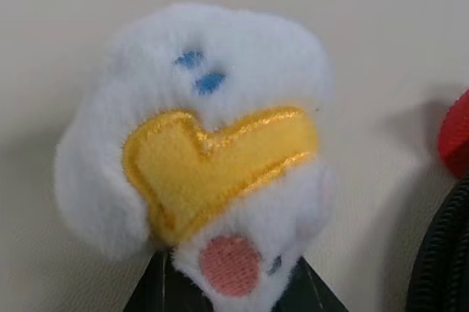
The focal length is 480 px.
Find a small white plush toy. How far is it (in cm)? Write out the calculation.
Location: (199, 129)
Endpoints: (66, 130), (313, 235)
Size in the image = √((313 − 66)² + (235 − 130)²) = 268 px
Real size ≈ 4.2 cm
Depth = focal length × real size ÷ size in the image = 480 × 4.2 ÷ 268 = 7.5 cm
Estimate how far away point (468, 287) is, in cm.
9.1
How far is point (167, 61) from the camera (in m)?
0.07
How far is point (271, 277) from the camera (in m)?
0.07
